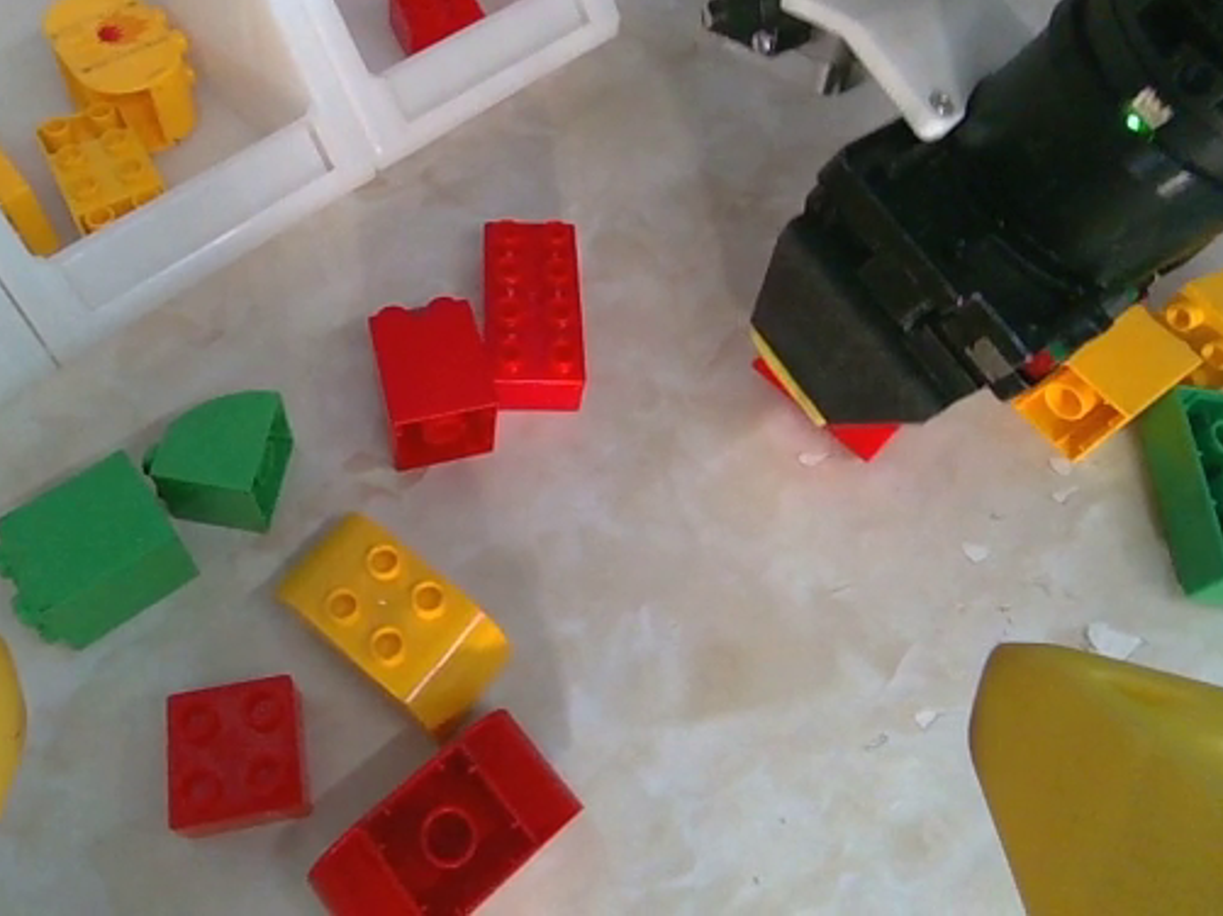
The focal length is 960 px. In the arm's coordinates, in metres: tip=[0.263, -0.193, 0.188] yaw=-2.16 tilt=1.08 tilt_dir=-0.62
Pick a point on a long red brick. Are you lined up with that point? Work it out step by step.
Long red brick: at (534, 313)
Where the gripper would land, going straight down: (452, 879)
Error right in the picture ~ 0.022 m
Error up in the picture ~ 0.159 m
Picture right, in the arm's axes = (cos(yaw), sin(yaw)) = (cos(-2.16), sin(-2.16)) = (-0.556, -0.831)
Picture up, in the arm's axes = (-sin(yaw), cos(yaw)) = (0.831, -0.556)
Move = error right * picture right + error up * picture up = 0.022 * (-0.556, -0.831) + 0.159 * (0.831, -0.556) = (0.120, -0.107) m
New position = tip + move = (0.263, -0.193) + (0.120, -0.107) = (0.383, -0.300) m
Length of the move = sqrt(0.120**2 + (-0.107)**2) = 0.161 m
Lined up (within 0.02 m)? 0.161 >= 0.02, so no
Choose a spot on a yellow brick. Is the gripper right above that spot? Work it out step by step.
Yellow brick: at (391, 617)
Where the gripper would land, going straight down: (452, 879)
Error right in the picture ~ -0.018 m
Error up in the picture ~ 0.061 m
Picture right, in the arm's axes = (cos(yaw), sin(yaw)) = (cos(-2.16), sin(-2.16)) = (-0.556, -0.831)
Picture up, in the arm's axes = (-sin(yaw), cos(yaw)) = (0.831, -0.556)
Move = error right * picture right + error up * picture up = -0.018 * (-0.556, -0.831) + 0.061 * (0.831, -0.556) = (0.061, -0.019) m
New position = tip + move = (0.263, -0.193) + (0.061, -0.019) = (0.324, -0.212) m
Length of the move = sqrt(0.061**2 + (-0.019)**2) = 0.064 m
Lined up (within 0.02 m)? 0.064 >= 0.02, so no
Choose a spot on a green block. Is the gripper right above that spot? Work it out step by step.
Green block: at (91, 544)
Where the gripper would land, going straight down: (452, 879)
Error right in the picture ~ -0.096 m
Error up in the picture ~ 0.074 m
Picture right, in the arm's axes = (cos(yaw), sin(yaw)) = (cos(-2.16), sin(-2.16)) = (-0.556, -0.831)
Picture up, in the arm's axes = (-sin(yaw), cos(yaw)) = (0.831, -0.556)
Move = error right * picture right + error up * picture up = -0.096 * (-0.556, -0.831) + 0.074 * (0.831, -0.556) = (0.115, 0.039) m
New position = tip + move = (0.263, -0.193) + (0.115, 0.039) = (0.378, -0.154) m
Length of the move = sqrt(0.115**2 + 0.039**2) = 0.121 m
Lined up (within 0.02 m)? 0.121 >= 0.02, so no
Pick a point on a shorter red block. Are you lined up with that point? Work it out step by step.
Shorter red block: at (432, 373)
Where the gripper would land, going straight down: (452, 879)
Error right in the picture ~ -0.010 m
Error up in the picture ~ 0.129 m
Picture right, in the arm's axes = (cos(yaw), sin(yaw)) = (cos(-2.16), sin(-2.16)) = (-0.556, -0.831)
Picture up, in the arm's axes = (-sin(yaw), cos(yaw)) = (0.831, -0.556)
Move = error right * picture right + error up * picture up = -0.010 * (-0.556, -0.831) + 0.129 * (0.831, -0.556) = (0.113, -0.063) m
New position = tip + move = (0.263, -0.193) + (0.113, -0.063) = (0.376, -0.256) m
Length of the move = sqrt(0.113**2 + (-0.063)**2) = 0.129 m
Lined up (within 0.02 m)? 0.129 >= 0.02, so no
